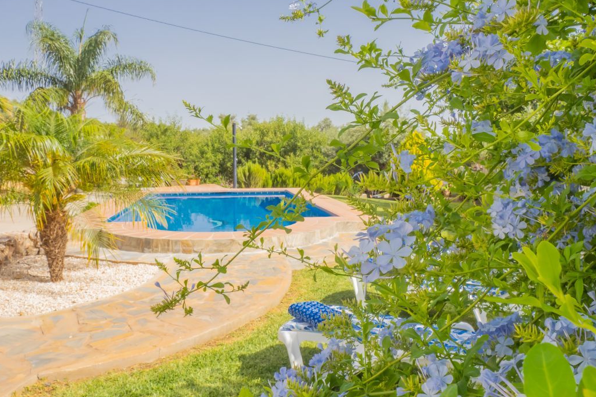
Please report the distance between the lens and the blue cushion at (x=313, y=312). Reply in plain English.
I'd say 3.83 m.
